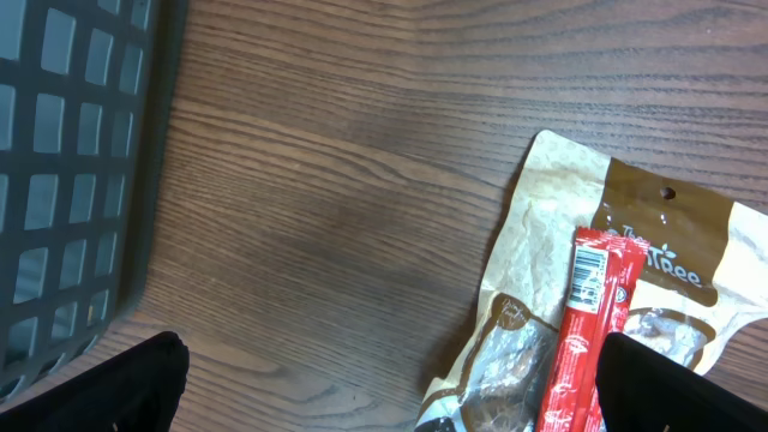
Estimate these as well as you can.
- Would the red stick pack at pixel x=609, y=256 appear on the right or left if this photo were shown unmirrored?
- right
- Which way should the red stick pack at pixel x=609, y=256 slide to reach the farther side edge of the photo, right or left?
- left
